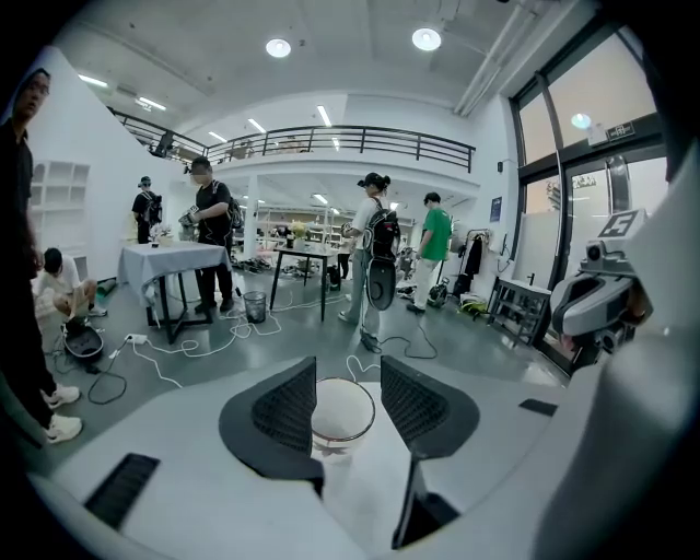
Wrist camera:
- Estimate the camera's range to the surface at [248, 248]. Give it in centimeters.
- 449.4 cm
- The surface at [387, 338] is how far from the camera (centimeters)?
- 183.1 cm
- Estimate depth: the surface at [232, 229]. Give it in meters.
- 1.693 m
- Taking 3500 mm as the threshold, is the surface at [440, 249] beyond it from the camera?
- no
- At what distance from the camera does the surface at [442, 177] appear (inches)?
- 132.2 in
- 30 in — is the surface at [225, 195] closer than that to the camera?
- no
